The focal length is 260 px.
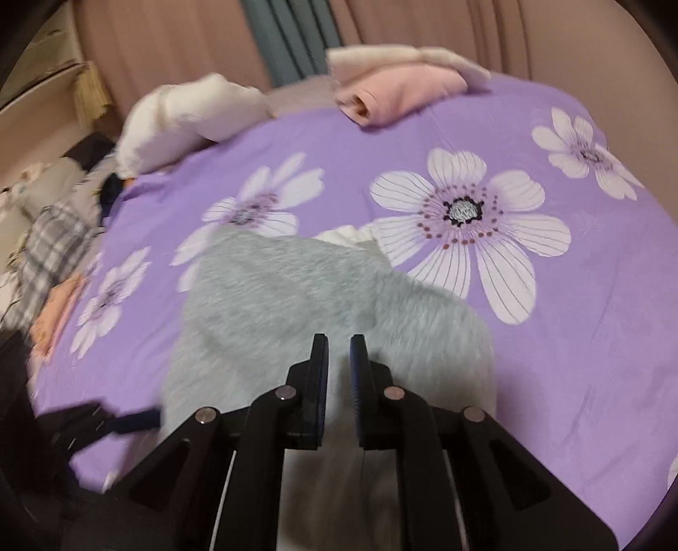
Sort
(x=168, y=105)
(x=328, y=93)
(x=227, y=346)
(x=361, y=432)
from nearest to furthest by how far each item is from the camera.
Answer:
(x=361, y=432)
(x=227, y=346)
(x=168, y=105)
(x=328, y=93)

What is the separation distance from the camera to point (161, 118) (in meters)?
0.379

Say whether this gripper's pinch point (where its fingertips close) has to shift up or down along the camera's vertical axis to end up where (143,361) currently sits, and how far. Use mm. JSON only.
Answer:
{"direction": "down", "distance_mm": 59}

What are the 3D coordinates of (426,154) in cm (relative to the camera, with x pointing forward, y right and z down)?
(31.5, 11.9, -16.9)

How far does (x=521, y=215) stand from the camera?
218mm

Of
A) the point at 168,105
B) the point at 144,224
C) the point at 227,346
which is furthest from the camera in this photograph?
the point at 144,224

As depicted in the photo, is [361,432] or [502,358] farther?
[502,358]

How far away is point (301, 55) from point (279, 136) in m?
0.835

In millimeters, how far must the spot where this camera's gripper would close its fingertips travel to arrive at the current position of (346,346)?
23

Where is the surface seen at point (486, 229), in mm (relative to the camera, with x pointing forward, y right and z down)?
(219, 140, -47)

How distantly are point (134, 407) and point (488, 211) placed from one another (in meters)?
0.425

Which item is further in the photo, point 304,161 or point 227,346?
point 304,161

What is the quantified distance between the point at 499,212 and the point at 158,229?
58.9cm

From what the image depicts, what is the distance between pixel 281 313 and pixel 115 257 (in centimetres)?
56.8

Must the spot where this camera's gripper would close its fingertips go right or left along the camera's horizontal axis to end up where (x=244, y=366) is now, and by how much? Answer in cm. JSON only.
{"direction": "left", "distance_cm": 6.1}

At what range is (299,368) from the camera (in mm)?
98

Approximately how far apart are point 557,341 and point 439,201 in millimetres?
187

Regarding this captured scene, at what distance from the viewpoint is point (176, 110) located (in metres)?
0.372

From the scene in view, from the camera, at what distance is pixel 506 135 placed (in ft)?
1.013

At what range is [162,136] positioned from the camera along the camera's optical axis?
1.341 ft

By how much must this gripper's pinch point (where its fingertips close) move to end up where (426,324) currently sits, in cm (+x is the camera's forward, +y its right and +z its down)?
(0.5, 4.6, -1.1)

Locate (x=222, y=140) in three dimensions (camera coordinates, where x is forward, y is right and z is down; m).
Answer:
(0.463, -0.252, -0.296)

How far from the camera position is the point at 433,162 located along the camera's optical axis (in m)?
0.305

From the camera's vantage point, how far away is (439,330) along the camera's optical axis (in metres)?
0.130

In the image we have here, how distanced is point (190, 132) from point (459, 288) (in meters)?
0.583

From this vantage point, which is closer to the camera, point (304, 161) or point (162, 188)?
point (304, 161)

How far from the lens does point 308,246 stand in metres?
0.193
